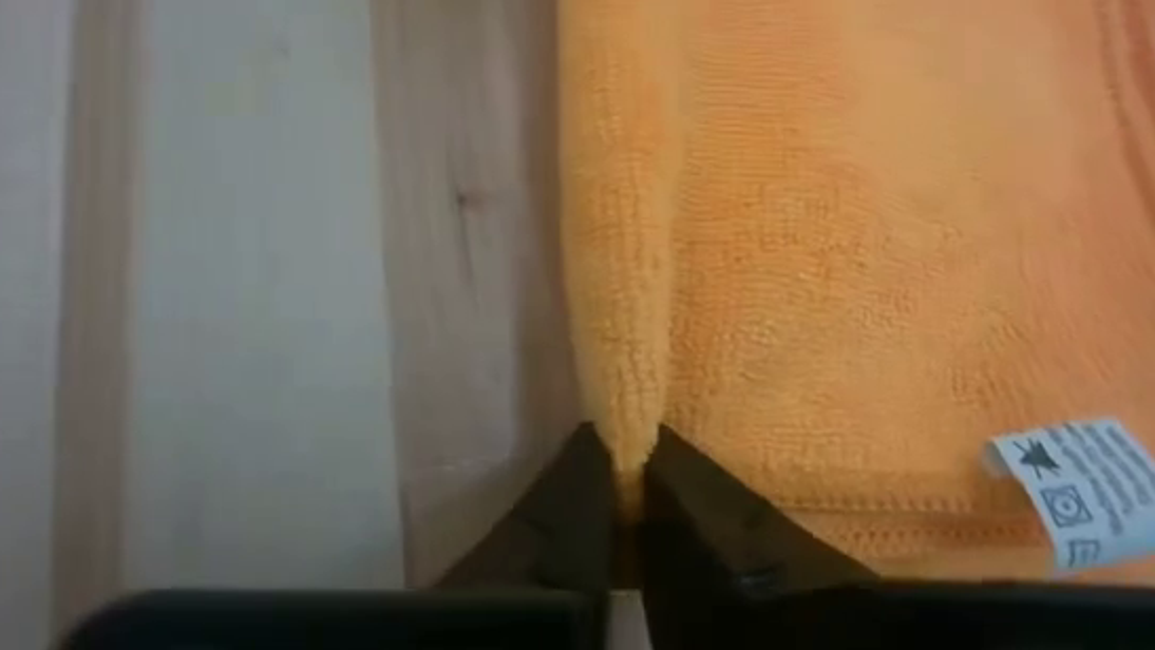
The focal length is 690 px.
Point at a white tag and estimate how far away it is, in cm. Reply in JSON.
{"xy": [1082, 488], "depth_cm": 11.2}
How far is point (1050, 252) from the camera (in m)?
0.131
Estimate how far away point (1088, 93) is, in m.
0.143
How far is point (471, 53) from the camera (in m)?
0.106
